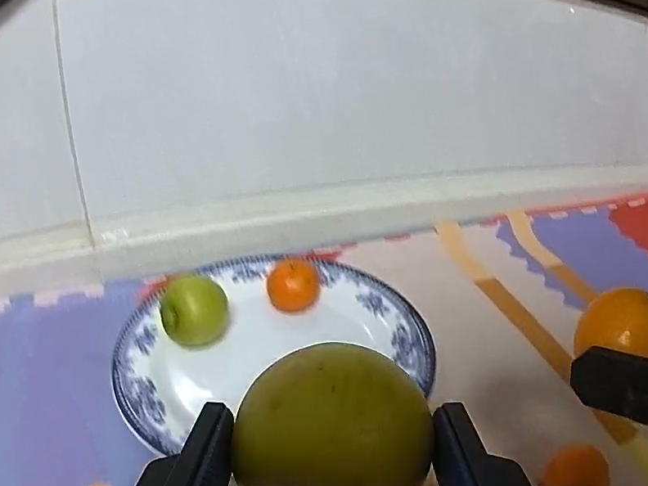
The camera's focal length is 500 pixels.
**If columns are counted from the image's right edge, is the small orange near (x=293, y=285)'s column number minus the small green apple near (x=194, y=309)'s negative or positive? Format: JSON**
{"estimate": "negative"}

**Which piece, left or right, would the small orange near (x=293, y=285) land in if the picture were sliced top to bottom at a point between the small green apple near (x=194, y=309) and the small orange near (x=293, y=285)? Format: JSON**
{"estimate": "right"}

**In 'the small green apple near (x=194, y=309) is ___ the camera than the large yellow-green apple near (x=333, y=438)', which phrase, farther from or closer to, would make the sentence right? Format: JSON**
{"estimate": "farther from"}

